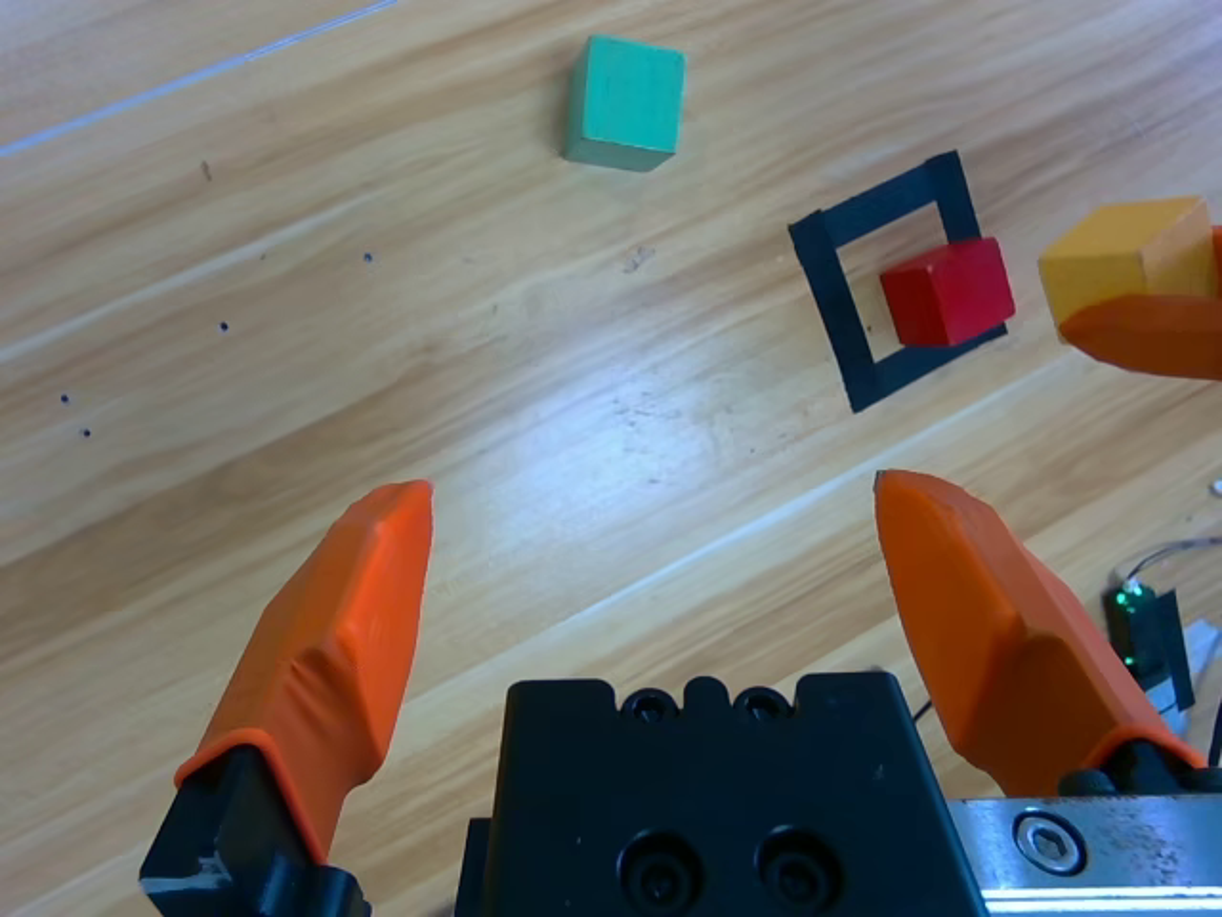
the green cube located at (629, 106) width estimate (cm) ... 5
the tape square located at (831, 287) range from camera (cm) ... 38
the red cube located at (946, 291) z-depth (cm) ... 35
